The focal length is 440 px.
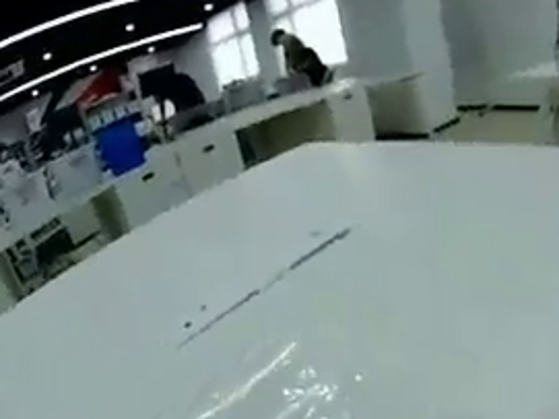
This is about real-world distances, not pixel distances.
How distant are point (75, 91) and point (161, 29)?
1.668m

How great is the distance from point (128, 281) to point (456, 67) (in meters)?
5.067

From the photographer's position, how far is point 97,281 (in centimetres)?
80.5

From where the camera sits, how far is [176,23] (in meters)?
6.754

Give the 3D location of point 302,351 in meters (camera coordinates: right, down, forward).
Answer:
(0.018, 0.132, 0.396)

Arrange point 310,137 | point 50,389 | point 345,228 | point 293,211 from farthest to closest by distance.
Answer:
1. point 310,137
2. point 293,211
3. point 345,228
4. point 50,389

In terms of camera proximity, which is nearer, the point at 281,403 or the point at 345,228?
the point at 281,403

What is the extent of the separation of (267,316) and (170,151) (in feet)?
6.955

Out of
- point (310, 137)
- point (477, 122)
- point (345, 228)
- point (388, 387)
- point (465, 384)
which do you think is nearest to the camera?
point (465, 384)

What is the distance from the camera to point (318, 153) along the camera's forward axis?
3.867 feet

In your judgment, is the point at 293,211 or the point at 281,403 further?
the point at 293,211

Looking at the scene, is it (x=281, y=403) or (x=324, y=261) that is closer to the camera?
(x=281, y=403)

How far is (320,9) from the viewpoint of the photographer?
5.597 m

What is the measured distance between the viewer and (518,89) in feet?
14.182

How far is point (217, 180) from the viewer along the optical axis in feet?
8.657

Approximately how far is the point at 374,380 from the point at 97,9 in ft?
19.308

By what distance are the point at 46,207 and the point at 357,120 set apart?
94.55 inches

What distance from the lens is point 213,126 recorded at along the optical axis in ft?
10.230

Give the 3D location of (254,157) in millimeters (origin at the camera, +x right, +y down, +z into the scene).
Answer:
(-232, -457, 3905)

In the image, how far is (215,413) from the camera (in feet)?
1.166

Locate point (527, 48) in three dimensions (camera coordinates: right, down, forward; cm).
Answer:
(256.3, -190.9, 407.8)

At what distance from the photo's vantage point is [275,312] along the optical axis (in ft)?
1.577

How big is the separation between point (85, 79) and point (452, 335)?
7.140 m
